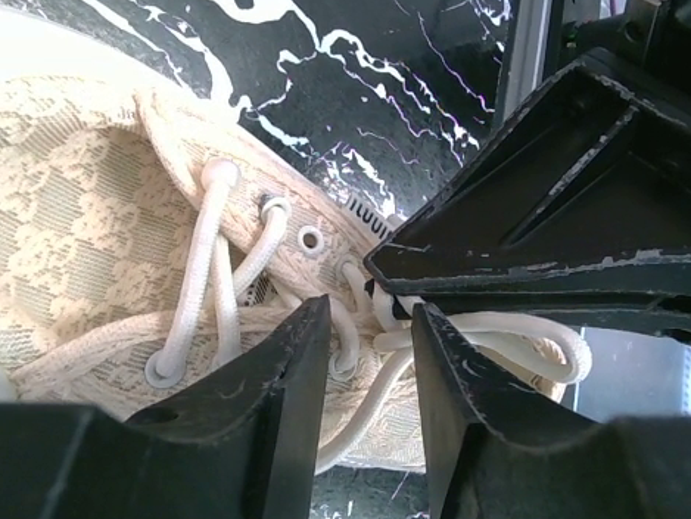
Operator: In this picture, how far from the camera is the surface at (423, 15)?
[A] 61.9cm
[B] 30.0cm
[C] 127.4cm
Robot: [B] 30.0cm
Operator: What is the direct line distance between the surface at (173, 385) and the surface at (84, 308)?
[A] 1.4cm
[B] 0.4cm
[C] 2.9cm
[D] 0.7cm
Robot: [C] 2.9cm
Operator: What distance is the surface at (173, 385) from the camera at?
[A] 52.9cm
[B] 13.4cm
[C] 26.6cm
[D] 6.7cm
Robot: [B] 13.4cm
